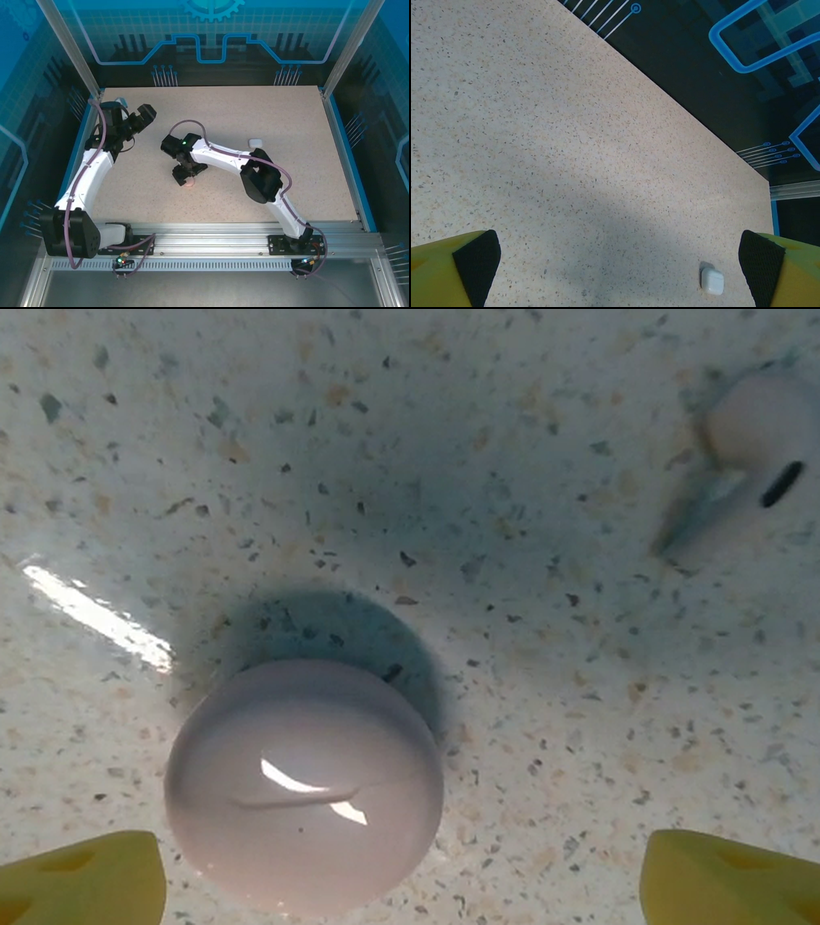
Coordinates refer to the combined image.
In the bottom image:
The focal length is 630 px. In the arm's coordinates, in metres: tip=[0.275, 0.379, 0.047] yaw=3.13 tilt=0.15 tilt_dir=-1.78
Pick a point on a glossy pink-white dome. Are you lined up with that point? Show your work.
Glossy pink-white dome: pixel (305, 806)
Spot straight below the gripper: (397, 804)
Offset right in the picture ≈ -0.016 m
Offset up in the picture ≈ 0.001 m
Picture right, in the arm's axes = (cos(yaw), sin(yaw)) = (cos(3.13), sin(3.13)) = (-1.000, 0.012)
Picture up, in the arm's axes = (-sin(yaw), cos(yaw)) = (-0.012, -1.000)
Move = offset right · picture right + offset up · picture up = -0.016 · (-1.000, 0.012) + 0.001 · (-0.012, -1.000) = (0.016, -0.001) m
New position = tip + move = (0.275, 0.379) + (0.016, -0.001) = (0.291, 0.378) m
Length of the move = √(0.016² + (-0.001)²) = 0.016 m
Lined up (within 0.02 m)? 0.016 < 0.02, so yes
